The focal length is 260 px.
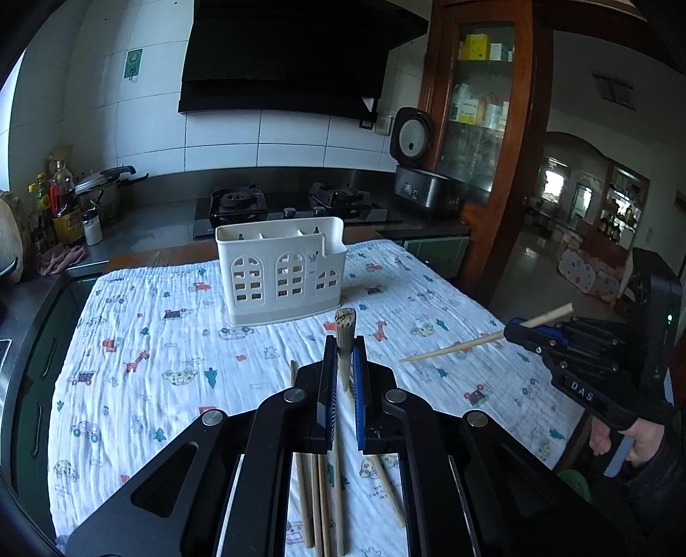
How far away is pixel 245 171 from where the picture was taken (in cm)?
102.7

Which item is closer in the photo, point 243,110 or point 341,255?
point 341,255

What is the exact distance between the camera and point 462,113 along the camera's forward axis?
3.526 ft

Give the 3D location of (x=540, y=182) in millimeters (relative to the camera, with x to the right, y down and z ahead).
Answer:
(3756, -1818, 3838)

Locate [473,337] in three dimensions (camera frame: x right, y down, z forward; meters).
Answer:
(0.225, 0.108, 0.422)

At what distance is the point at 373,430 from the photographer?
65mm

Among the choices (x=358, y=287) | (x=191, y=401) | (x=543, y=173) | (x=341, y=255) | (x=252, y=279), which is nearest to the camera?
(x=191, y=401)

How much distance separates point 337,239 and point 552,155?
214.01 inches

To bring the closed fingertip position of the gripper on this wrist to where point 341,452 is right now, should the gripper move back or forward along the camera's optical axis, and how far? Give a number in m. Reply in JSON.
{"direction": "forward", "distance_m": 0.103}

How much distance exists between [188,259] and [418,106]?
1390 mm

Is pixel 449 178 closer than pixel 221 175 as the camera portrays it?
No

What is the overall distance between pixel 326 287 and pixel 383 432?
357 mm

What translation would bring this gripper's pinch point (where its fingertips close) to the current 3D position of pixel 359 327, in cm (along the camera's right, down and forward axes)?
(2.2, 4.5, 28.4)

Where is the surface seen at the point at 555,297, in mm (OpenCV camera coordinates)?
(2433, 240, 2358)

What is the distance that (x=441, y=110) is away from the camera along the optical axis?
1.140 meters

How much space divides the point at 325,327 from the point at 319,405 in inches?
13.13

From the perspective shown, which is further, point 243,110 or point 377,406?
point 243,110

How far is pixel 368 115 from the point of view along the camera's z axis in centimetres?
110.0

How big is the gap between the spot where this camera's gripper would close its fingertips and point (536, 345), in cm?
16.2

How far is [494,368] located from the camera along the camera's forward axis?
35.8 centimetres

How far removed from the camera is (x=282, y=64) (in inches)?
30.55

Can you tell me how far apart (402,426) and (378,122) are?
1422 mm

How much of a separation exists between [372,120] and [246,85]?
0.615 meters

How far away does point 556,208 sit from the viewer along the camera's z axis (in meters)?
3.701

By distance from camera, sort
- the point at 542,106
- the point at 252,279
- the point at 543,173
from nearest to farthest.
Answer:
the point at 252,279 → the point at 542,106 → the point at 543,173

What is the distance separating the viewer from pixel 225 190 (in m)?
0.904

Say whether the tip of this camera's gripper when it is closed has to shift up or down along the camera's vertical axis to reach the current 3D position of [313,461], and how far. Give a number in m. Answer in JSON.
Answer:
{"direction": "down", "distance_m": 0.151}
